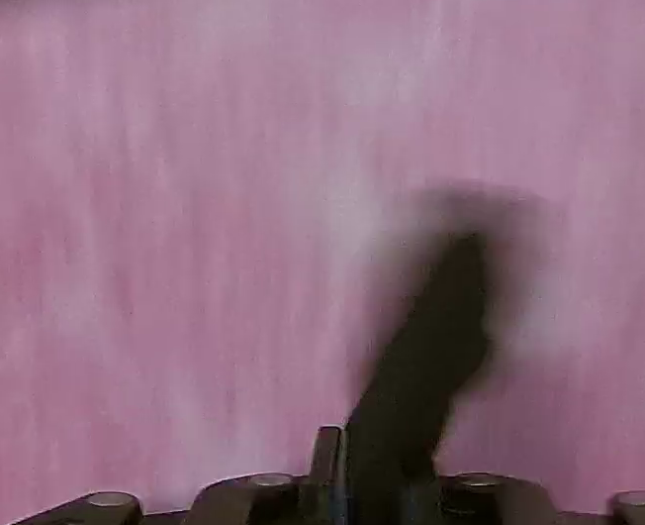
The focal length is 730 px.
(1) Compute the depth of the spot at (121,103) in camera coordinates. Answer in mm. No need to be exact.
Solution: approximately 411 millimetres
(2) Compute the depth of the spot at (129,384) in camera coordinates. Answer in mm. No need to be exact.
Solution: approximately 314 millimetres
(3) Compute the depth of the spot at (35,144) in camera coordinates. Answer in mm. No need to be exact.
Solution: approximately 395 millimetres
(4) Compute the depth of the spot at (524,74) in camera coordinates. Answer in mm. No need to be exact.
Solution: approximately 419 millimetres
